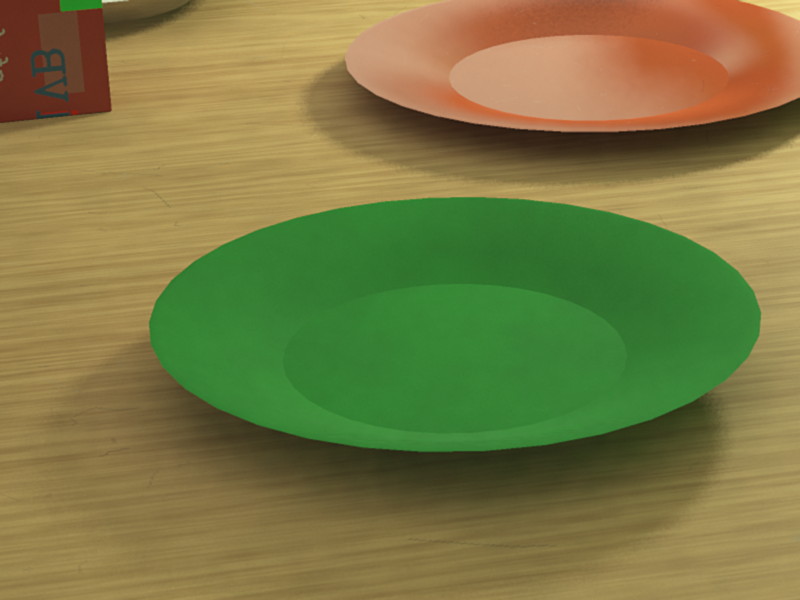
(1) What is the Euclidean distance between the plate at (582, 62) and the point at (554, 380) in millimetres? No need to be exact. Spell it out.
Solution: Three hundred fifty-seven millimetres
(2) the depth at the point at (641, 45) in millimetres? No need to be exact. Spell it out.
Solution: One thousand seventeen millimetres
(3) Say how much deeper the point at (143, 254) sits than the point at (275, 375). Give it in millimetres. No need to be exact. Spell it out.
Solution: One hundred sixteen millimetres
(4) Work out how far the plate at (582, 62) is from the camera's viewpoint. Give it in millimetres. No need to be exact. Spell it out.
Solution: Nine hundred ninety-four millimetres
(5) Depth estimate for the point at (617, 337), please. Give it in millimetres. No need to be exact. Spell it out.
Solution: Seven hundred millimetres
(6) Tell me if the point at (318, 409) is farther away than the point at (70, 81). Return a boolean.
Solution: False
